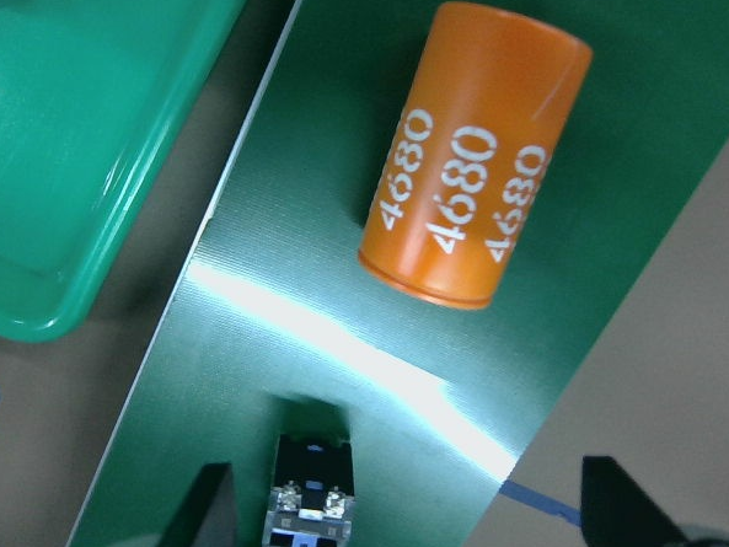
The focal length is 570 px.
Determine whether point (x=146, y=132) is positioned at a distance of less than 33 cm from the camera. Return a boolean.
true
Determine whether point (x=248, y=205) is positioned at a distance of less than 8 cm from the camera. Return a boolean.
false
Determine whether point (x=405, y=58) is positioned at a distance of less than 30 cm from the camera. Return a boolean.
true
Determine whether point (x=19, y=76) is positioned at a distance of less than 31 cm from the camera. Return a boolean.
true
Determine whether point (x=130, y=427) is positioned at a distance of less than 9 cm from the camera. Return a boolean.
false
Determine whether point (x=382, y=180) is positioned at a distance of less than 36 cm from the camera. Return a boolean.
true
